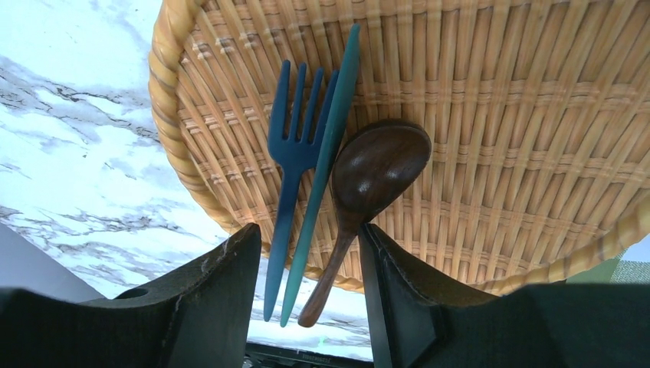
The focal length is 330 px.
Input: Were the photo printed and hung upside down on a wall, which of the brown spoon @ x=385, y=155 or the teal utensil @ x=344, y=92 would be seen nearer the floor?
Output: The teal utensil
Input: In standard image coordinates, where y grows downward, which of the blue fork @ x=294, y=151 or the teal utensil @ x=344, y=92 has the larger y value?
Output: The blue fork
